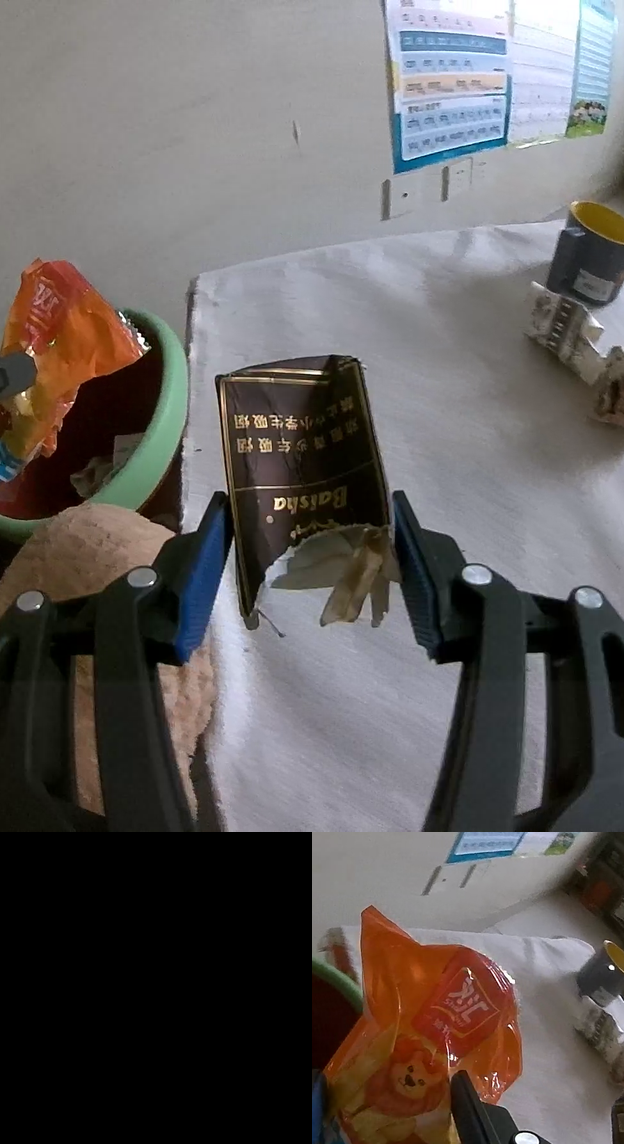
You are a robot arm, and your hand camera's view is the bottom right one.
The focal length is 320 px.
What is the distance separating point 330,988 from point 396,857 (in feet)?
1.28

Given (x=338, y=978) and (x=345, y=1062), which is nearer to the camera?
(x=345, y=1062)

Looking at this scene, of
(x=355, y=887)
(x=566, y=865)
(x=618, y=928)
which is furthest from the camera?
(x=618, y=928)

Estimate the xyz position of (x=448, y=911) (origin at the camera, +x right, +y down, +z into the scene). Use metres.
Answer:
(-0.054, -0.234, 0.961)

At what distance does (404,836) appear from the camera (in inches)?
20.95

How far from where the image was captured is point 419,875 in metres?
0.68

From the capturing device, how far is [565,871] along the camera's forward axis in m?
1.98

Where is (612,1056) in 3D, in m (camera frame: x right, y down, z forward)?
(0.216, 0.094, 0.429)

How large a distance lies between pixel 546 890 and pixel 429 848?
1.48 m

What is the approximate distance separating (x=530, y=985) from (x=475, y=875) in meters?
0.56

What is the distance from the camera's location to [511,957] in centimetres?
48.0

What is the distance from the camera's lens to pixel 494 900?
4.039 feet

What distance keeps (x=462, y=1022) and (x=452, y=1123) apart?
4.0 centimetres

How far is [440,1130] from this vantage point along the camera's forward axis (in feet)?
0.36

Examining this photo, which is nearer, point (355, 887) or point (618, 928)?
point (355, 887)

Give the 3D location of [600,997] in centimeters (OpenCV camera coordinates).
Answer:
(23.1, 1.4, 52.2)

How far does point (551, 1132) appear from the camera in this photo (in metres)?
0.32

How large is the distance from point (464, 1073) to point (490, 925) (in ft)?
4.52

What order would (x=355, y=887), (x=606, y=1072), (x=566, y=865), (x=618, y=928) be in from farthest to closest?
1. (x=618, y=928)
2. (x=566, y=865)
3. (x=355, y=887)
4. (x=606, y=1072)

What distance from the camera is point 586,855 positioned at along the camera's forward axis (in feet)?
7.24

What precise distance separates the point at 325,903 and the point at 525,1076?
1.359ft

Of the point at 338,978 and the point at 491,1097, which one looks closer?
the point at 491,1097

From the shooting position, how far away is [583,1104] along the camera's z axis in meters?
0.37
